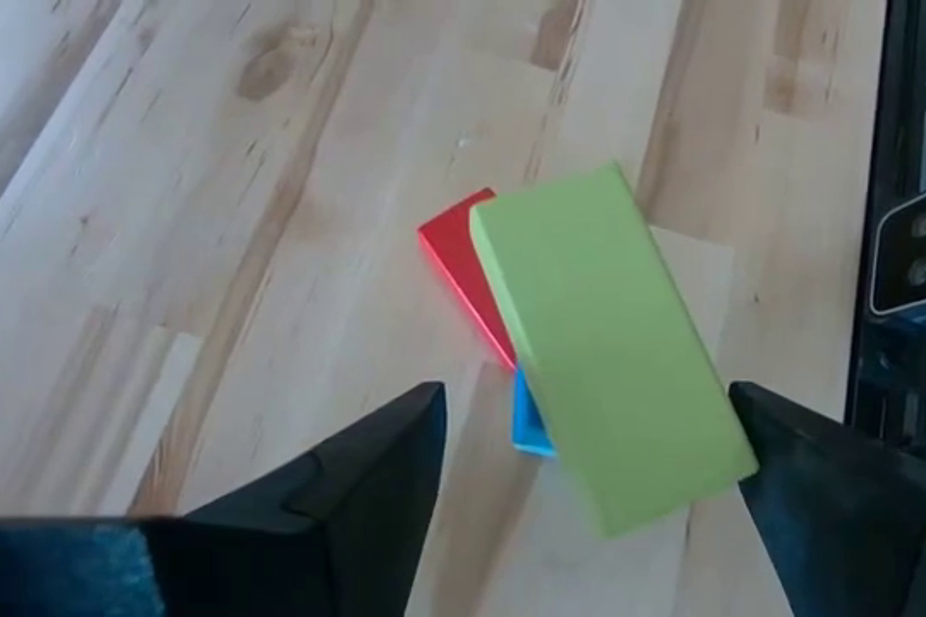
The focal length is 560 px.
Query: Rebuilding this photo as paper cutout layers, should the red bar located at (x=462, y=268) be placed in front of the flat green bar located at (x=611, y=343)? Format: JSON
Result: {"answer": "no"}
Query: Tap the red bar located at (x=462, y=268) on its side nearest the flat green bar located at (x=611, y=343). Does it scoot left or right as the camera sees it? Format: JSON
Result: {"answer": "left"}
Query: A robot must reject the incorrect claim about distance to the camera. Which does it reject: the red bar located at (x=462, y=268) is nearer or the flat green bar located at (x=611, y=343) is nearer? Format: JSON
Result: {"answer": "the red bar is nearer"}
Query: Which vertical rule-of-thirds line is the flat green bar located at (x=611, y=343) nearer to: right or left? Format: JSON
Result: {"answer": "right"}
